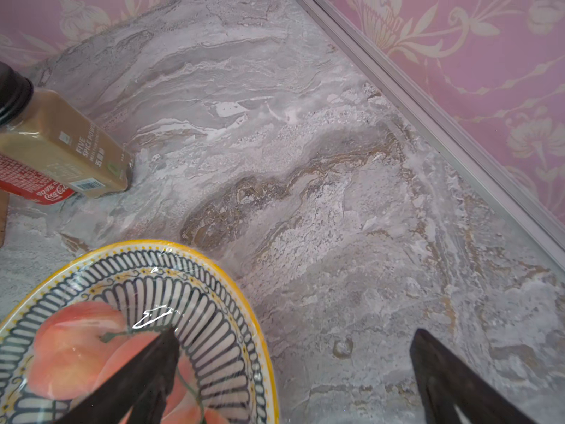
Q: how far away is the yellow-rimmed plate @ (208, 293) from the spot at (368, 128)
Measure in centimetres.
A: 19.2
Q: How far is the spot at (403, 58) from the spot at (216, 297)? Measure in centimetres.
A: 32.2
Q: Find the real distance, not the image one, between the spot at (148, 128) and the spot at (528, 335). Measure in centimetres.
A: 36.5
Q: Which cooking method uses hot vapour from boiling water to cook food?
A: Steaming
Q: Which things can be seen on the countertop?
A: A patterned bowl with fruit, a bottle, a red can
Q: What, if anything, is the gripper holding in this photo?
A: The gripper isn't holding anything.
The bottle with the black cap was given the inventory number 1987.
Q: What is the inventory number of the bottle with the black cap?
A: 1987
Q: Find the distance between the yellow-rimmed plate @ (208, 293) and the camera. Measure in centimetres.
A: 17.6
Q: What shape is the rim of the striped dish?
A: Round
